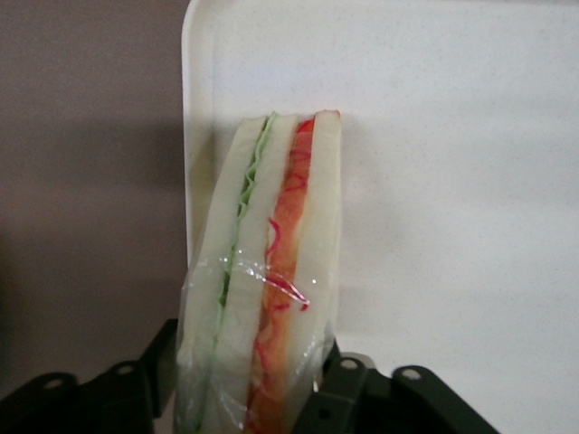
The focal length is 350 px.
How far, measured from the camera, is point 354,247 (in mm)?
187

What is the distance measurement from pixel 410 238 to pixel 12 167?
0.221 m

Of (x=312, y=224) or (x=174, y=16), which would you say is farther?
(x=174, y=16)

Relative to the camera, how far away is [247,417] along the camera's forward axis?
0.106 meters

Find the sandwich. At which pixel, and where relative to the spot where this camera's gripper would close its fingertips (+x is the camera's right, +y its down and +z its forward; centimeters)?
(272,272), offset (0.5, -3.4, -3.7)

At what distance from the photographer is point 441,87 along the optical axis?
160mm

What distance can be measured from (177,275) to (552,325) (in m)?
0.211

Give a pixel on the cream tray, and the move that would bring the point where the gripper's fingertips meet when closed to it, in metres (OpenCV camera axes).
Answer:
(452,181), offset (0.091, -0.072, 0.008)

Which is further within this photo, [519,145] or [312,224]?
[519,145]

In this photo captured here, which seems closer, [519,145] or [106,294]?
[519,145]

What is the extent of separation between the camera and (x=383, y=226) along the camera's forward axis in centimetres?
18.2

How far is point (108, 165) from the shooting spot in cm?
18.9

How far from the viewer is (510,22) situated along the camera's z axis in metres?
0.150

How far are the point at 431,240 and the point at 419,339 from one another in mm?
61

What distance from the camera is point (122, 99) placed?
0.581 ft

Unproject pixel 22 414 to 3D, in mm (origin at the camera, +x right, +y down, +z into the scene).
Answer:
(-69, 49, 90)

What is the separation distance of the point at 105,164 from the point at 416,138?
0.162 metres

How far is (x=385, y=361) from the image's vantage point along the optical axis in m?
0.206

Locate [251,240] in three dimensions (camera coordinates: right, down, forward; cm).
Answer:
(-1.5, 0.7, 13.4)
